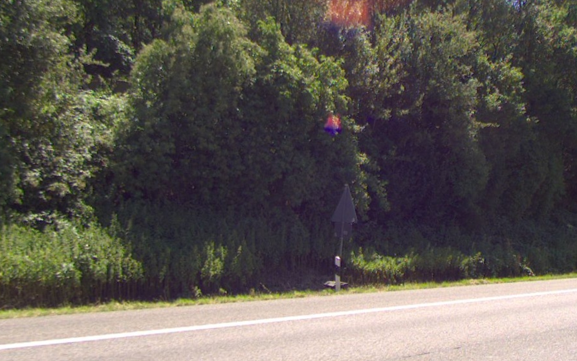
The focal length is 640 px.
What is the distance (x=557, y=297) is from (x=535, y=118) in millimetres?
15244

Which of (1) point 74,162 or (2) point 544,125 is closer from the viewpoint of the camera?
(1) point 74,162

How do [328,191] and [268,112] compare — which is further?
[328,191]

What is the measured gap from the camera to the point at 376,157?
2503 cm

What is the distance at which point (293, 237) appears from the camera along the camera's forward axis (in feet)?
63.4

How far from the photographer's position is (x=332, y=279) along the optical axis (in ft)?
59.5

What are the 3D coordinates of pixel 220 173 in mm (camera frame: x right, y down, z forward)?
(-1929, -166, 18714)

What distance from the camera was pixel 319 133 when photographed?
67.3 feet

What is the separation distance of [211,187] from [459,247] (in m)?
10.5

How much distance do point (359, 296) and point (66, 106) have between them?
12084mm

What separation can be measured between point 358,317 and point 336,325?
984 millimetres

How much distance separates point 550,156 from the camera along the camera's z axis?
31.6 metres

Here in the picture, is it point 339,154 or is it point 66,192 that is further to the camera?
point 339,154

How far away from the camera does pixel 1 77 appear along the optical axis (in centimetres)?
1600

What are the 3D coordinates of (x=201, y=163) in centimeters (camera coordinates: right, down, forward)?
(-250, -46, 1883)

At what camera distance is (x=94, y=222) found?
16.3m

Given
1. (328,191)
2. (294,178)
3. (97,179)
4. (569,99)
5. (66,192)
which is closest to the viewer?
(66,192)

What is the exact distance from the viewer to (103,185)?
57.4ft

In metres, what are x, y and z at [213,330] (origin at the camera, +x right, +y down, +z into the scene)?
(-1.12, 2.17, 9.51)

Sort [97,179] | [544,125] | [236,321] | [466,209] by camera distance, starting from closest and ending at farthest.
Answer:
[236,321] → [97,179] → [466,209] → [544,125]

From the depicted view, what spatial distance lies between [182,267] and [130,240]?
136cm

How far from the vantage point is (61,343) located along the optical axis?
27.6 ft

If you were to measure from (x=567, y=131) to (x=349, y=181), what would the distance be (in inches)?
627
